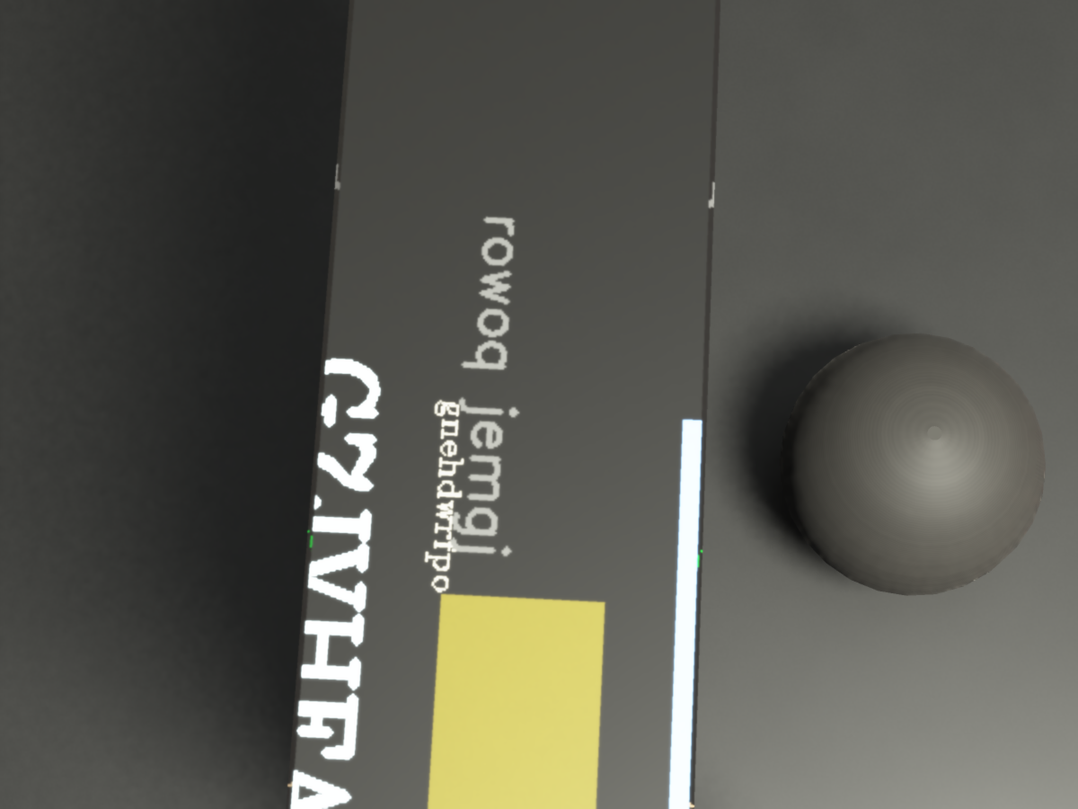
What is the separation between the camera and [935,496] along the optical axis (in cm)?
52.6

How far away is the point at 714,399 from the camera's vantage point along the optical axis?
59.7 centimetres

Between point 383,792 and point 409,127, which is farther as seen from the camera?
point 409,127

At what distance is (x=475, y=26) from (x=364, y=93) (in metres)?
0.019

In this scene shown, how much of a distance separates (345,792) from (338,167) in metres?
0.089

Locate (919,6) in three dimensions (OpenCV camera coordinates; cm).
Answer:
(10.9, -11.4, 62.6)

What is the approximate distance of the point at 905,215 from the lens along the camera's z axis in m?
0.610

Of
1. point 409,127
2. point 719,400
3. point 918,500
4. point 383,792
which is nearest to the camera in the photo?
point 383,792

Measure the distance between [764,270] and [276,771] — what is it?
190mm

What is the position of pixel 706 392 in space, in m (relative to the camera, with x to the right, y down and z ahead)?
(0.023, -0.002, 0.306)

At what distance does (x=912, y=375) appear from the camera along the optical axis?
53.4cm

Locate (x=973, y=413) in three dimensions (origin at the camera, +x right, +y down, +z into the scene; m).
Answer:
(0.105, 0.002, 0.529)

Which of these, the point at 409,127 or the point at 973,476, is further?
the point at 973,476

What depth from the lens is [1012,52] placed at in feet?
2.042

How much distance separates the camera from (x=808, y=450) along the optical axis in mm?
541

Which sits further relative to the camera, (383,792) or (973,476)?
(973,476)

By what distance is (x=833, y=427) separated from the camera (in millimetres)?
536

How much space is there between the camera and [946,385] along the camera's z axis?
1.745ft

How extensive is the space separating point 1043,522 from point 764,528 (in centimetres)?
7.5

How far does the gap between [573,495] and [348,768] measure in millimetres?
48

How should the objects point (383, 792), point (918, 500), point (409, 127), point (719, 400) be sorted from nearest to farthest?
1. point (383, 792)
2. point (409, 127)
3. point (918, 500)
4. point (719, 400)

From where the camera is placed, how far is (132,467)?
0.592m

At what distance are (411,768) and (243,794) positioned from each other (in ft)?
0.948
